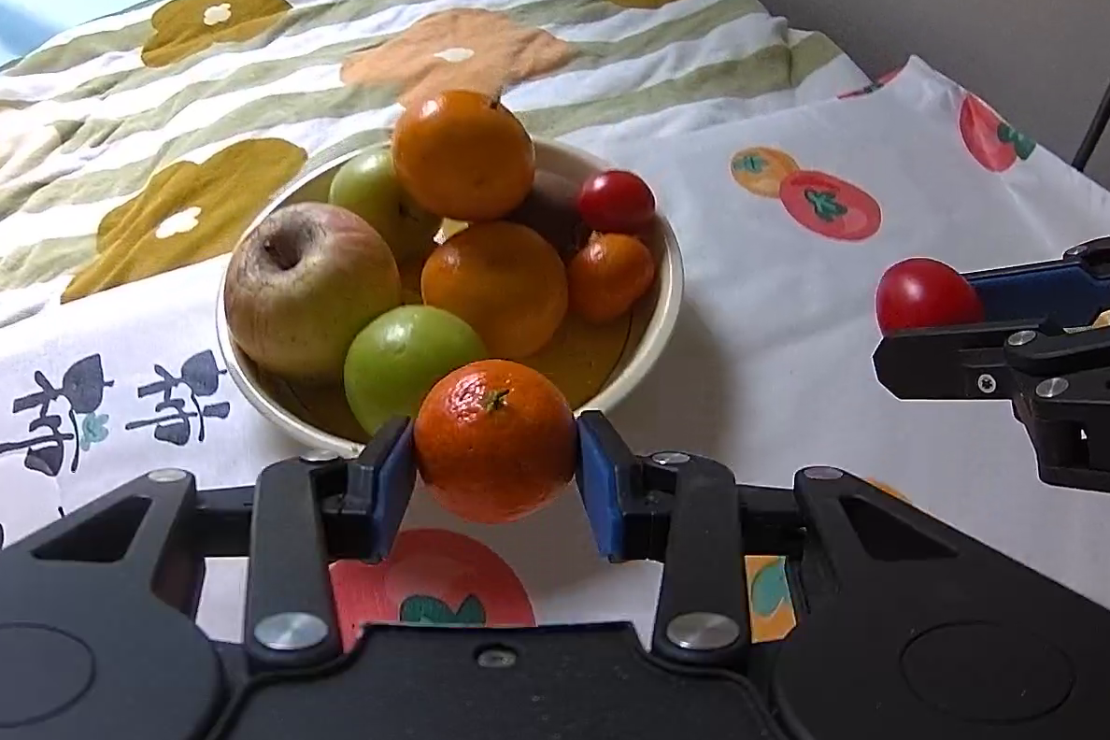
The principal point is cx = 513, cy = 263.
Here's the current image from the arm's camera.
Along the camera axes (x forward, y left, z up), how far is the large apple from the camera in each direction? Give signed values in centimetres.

(24.9, 6.9, -0.6)

